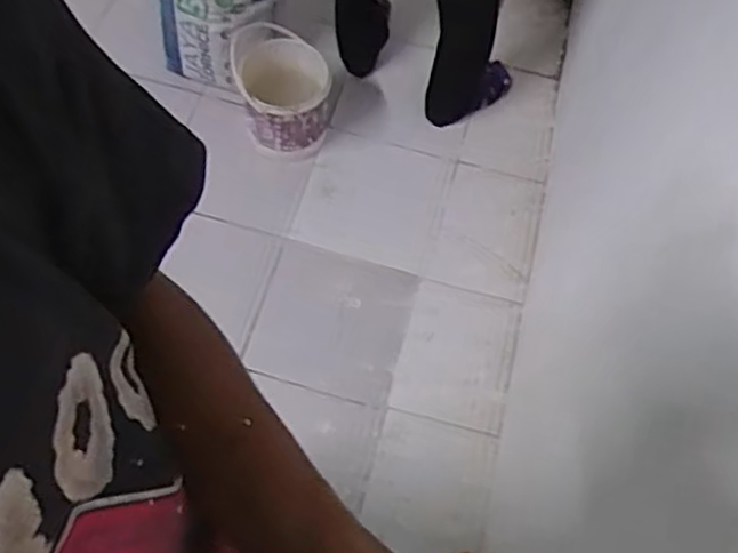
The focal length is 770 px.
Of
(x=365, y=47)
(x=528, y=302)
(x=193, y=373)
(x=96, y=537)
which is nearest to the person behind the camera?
(x=96, y=537)

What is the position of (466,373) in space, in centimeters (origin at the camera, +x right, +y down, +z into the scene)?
(18.4, 18.2, 145.0)

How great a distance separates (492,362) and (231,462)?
43.41 inches

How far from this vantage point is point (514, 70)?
1752 millimetres

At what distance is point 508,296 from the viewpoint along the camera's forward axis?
1502 millimetres

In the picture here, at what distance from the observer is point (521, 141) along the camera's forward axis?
1619 mm

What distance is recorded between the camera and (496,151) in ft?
5.301

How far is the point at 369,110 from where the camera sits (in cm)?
165.6

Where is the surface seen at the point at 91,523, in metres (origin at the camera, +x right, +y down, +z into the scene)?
(-0.110, 0.098, 0.305)

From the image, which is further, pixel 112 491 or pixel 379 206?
pixel 379 206

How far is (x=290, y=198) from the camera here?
1.561 m

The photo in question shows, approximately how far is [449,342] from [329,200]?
1.230ft

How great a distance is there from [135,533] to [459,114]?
1405 millimetres

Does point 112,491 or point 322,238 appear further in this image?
point 322,238

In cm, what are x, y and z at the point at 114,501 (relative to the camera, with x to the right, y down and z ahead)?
(-10.5, 9.3, 31.9)

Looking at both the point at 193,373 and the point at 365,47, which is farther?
the point at 365,47

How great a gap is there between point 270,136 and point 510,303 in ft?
1.926

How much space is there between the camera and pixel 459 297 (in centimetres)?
150.4

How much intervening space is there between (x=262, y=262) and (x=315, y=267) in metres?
0.108

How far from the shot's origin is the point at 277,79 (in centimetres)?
157.0

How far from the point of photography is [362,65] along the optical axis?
165.7 cm

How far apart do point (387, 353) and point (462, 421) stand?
0.618 ft

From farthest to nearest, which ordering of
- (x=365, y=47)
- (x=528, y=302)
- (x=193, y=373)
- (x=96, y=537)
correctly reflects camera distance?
(x=365, y=47), (x=528, y=302), (x=193, y=373), (x=96, y=537)
